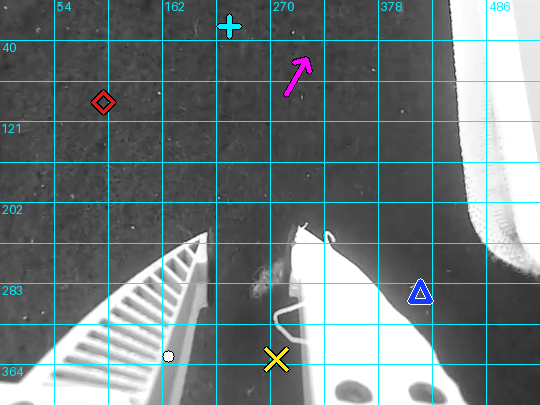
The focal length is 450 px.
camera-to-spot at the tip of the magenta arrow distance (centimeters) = 16
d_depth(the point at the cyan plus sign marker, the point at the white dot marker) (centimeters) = 7
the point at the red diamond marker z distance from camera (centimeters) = 16
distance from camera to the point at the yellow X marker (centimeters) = 15
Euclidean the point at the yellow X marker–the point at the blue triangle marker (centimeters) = 5
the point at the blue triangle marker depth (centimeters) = 16
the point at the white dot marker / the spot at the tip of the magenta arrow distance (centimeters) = 12
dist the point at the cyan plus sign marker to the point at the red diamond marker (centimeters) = 5
